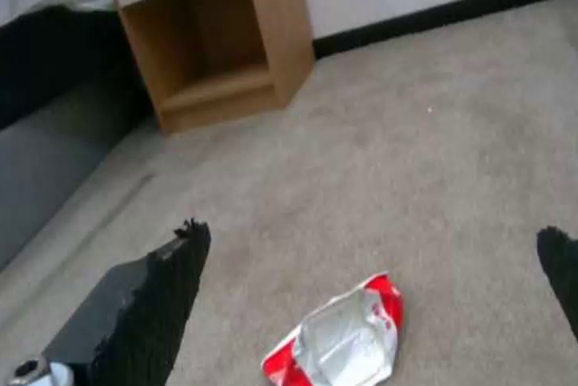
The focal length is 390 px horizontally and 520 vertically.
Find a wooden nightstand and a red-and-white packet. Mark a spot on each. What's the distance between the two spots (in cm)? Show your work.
Wooden nightstand: at (209, 46), depth: about 131.3 cm
Red-and-white packet: at (337, 346), depth: about 38.4 cm
Difference in the image plane: about 71.5 cm
Depth difference = 131.3 - 38.4 = 92.9 cm
Straight-line distance = sqrt(difference in the image plane^2 + depth difference^2) = sqrt(71.5^2 + 92.9^2) = 117.2 cm
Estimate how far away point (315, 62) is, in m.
1.247
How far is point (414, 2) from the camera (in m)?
1.144
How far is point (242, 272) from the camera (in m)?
0.574
